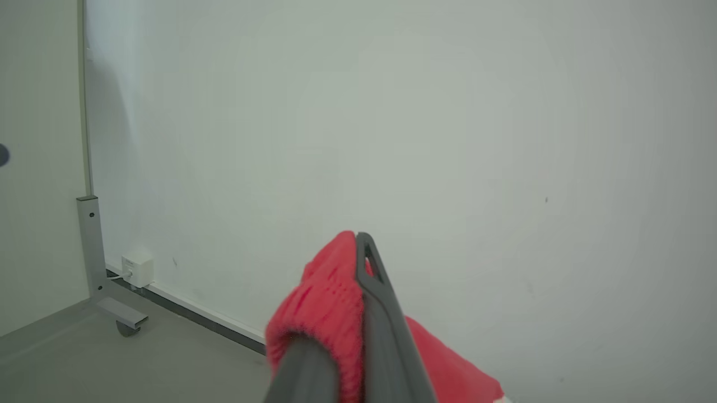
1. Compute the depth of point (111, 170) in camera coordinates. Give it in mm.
Around 833 millimetres.
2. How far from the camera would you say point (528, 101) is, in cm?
Around 43.6 centimetres.
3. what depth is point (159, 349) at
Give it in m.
Around 0.736 metres.
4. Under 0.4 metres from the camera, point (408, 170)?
No.
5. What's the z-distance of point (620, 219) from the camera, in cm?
Around 42.8 centimetres.
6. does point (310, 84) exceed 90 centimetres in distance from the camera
No.
